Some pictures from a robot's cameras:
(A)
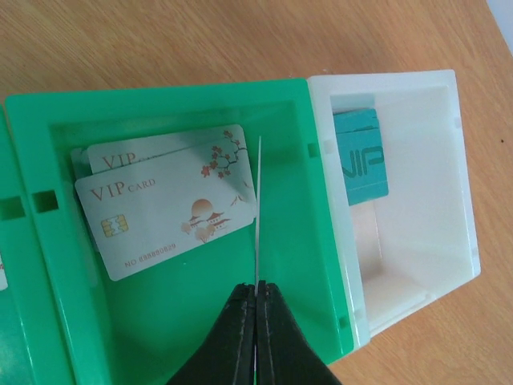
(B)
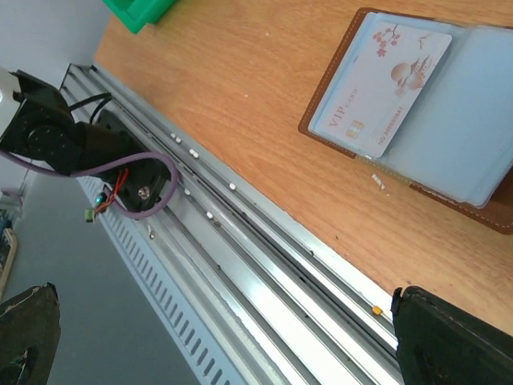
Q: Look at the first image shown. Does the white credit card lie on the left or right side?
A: left
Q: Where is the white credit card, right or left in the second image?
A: right
